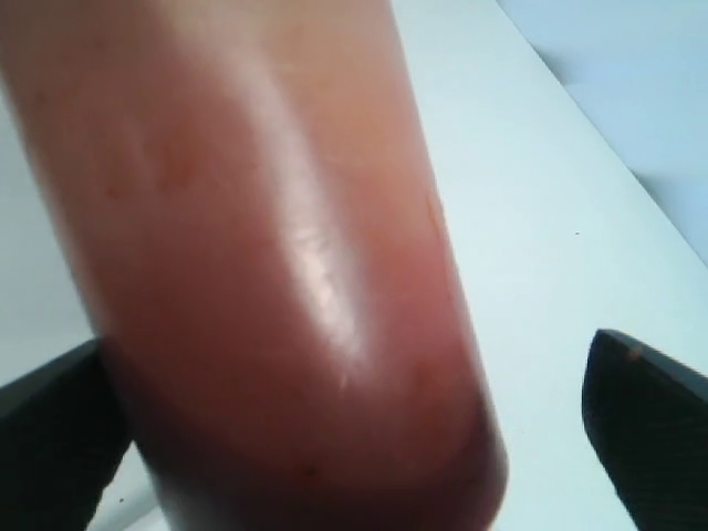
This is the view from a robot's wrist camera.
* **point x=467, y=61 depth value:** 60.4 cm.
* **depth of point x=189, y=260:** 8.0 cm.
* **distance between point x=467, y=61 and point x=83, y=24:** 57.8 cm.
